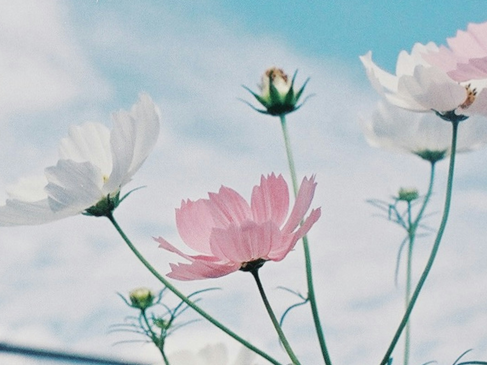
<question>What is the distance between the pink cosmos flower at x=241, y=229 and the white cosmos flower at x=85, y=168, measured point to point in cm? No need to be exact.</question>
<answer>8 cm</answer>
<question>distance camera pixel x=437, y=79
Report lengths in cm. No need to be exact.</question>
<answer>72 cm</answer>
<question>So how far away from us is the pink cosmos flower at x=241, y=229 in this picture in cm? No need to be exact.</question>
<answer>66 cm</answer>
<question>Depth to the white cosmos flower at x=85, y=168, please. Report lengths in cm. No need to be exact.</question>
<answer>71 cm</answer>
